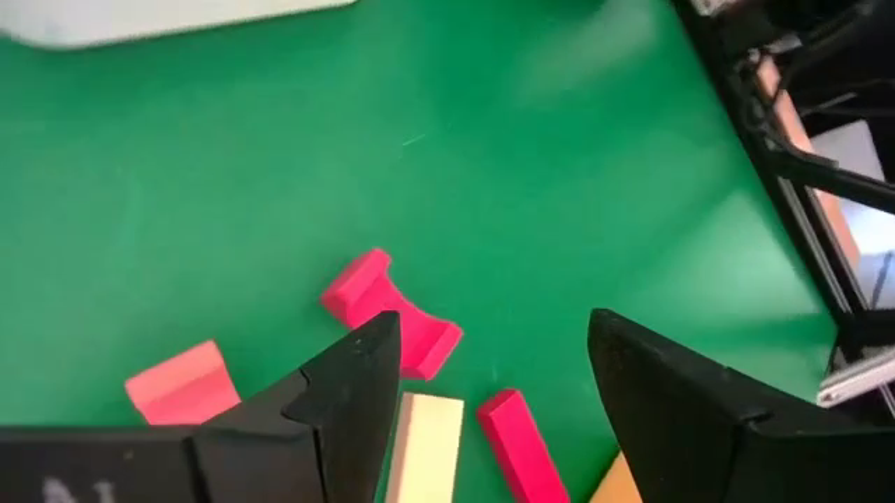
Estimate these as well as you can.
Suppose the picture is spun 180°: on which side of the red bar near column 520, row 446 does the pink wedge-like block near column 176, row 383 land, right or left?
a. right
b. left
a
Suppose the left side of the image were blacked out. Would the pink wedge-like block near column 176, row 383 be hidden?
a. no
b. yes
b
